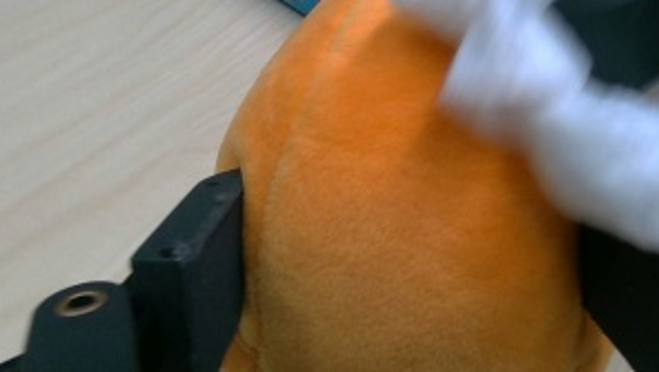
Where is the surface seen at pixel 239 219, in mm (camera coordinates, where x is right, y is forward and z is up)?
(-16, 87, -6)

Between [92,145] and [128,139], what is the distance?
0.054ft

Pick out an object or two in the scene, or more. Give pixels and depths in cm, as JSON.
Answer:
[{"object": "orange plush toy", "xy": [397, 235], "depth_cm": 7.5}]

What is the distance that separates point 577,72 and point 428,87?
2.2cm

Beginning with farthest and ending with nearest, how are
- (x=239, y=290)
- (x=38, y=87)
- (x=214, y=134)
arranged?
(x=38, y=87) > (x=214, y=134) > (x=239, y=290)

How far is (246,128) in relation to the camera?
0.093 metres

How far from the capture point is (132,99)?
271mm

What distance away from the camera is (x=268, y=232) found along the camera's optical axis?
0.272 ft

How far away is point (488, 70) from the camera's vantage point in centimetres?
6.6

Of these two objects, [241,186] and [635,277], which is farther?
[241,186]

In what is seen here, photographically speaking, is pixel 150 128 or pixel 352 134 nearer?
pixel 352 134

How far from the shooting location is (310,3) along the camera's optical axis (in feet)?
1.007

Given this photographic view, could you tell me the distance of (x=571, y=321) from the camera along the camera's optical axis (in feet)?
0.267

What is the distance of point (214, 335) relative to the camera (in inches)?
3.06

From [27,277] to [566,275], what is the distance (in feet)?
0.640

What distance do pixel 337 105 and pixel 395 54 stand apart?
0.042 feet

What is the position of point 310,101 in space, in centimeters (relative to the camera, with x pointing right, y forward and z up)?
(-0.3, 8.2, 1.4)

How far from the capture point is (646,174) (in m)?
0.066
